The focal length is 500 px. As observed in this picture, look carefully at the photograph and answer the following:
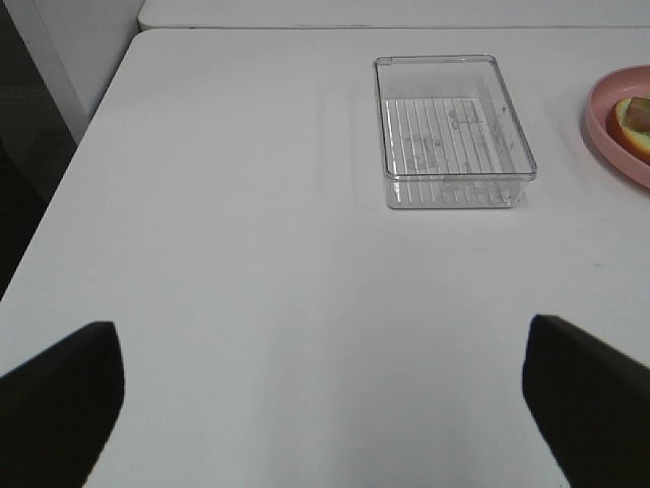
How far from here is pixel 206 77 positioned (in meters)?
0.620

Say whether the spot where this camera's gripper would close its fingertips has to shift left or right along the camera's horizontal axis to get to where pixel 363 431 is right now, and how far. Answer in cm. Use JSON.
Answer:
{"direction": "right", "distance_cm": 2.7}

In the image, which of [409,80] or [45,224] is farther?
[409,80]

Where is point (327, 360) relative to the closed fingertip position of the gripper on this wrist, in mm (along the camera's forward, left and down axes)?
(257, -4, 73)

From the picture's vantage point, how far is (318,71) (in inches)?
24.63

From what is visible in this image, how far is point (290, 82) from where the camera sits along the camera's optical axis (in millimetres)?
610

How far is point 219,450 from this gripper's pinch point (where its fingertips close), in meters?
0.257

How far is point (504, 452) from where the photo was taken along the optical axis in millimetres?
334

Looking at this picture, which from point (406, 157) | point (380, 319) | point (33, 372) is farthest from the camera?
point (406, 157)

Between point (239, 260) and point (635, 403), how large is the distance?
1.236 feet

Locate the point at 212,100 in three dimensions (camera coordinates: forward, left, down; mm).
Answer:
(589, 129, -142)

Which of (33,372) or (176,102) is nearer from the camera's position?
(33,372)

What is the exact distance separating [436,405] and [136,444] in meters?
0.206

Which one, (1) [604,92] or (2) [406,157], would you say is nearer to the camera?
(2) [406,157]

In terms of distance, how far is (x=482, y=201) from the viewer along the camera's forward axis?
18.63 inches

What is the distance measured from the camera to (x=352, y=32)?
685 millimetres

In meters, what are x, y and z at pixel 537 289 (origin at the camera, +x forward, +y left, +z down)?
(0.417, -0.178, 0.056)

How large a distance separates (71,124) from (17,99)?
5.177 ft

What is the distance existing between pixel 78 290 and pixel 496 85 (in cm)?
44.7

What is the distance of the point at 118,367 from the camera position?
118 millimetres

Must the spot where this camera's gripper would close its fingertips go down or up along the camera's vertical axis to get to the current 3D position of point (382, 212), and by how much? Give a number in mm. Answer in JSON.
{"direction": "up", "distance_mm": 40}

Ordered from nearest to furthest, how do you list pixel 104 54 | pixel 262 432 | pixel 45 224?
pixel 262 432 → pixel 45 224 → pixel 104 54

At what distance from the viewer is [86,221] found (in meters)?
0.471

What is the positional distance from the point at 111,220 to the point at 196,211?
78mm

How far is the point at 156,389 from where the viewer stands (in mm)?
365

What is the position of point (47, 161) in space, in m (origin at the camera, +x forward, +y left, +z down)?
(1.651, 0.900, -0.197)

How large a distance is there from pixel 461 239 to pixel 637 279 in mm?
144
